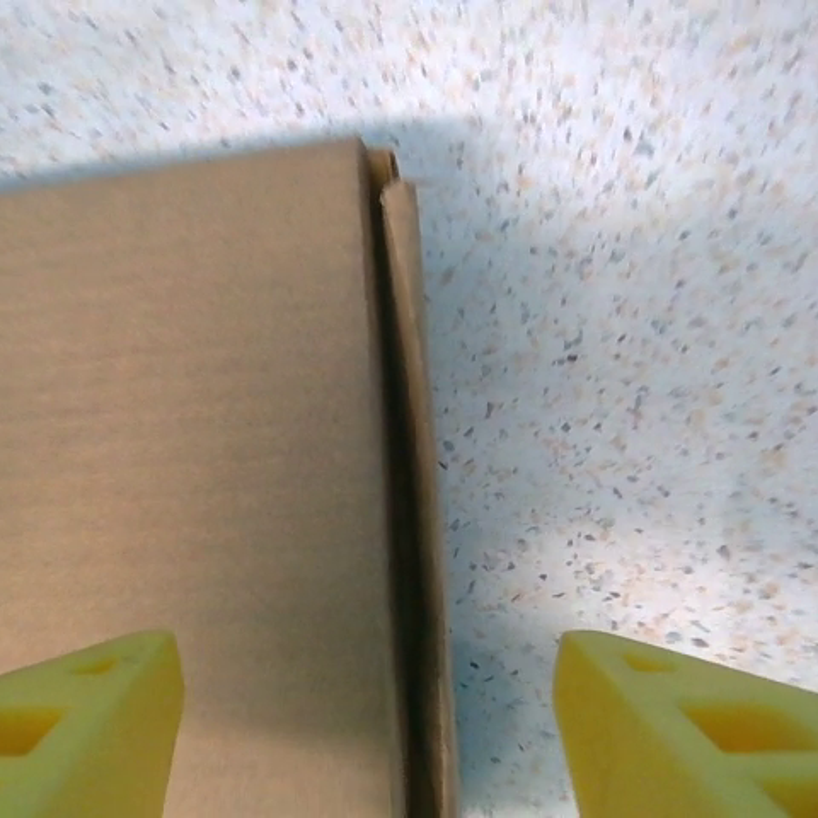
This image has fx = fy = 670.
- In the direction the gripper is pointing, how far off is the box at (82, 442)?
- Approx. 63 mm.
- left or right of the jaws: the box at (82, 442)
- Left.
